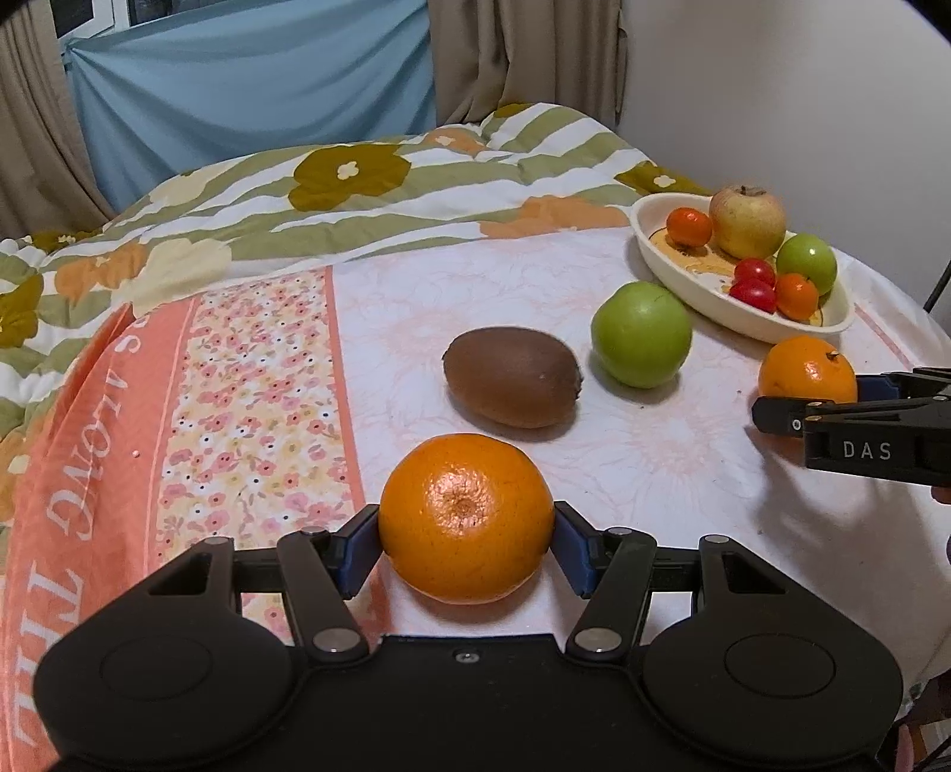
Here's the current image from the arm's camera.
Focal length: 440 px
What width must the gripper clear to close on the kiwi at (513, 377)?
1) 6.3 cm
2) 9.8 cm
1
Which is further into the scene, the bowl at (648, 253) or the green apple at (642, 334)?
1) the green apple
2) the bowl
2
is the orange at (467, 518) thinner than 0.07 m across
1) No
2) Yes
2
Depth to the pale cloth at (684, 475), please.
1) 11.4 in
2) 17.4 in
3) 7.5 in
3
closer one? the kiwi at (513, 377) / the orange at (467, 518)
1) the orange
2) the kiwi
1
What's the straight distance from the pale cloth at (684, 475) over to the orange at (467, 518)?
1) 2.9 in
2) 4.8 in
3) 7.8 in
2
